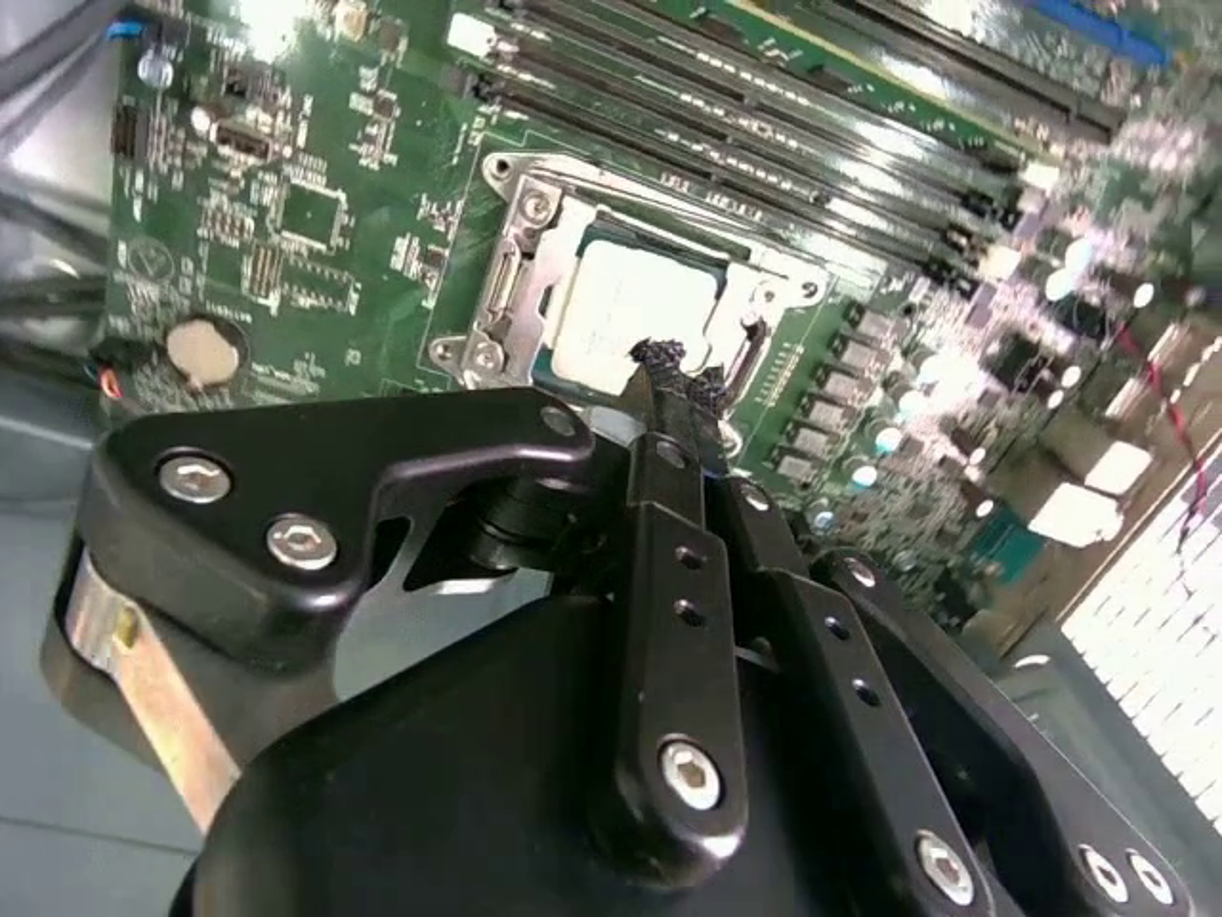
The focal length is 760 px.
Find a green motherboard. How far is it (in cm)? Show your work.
Location: (951, 190)
Opposite edges: (107, 298), (1180, 298)
Apparent span = 1180 - 107 = 1073 px
Actual span ~ 31.2 cm
Depth = focal length * actual span / apparent span = 760 * 31.2 / 1073 = 22.1 cm
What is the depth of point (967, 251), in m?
0.21
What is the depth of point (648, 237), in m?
0.21
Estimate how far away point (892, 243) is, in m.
0.21
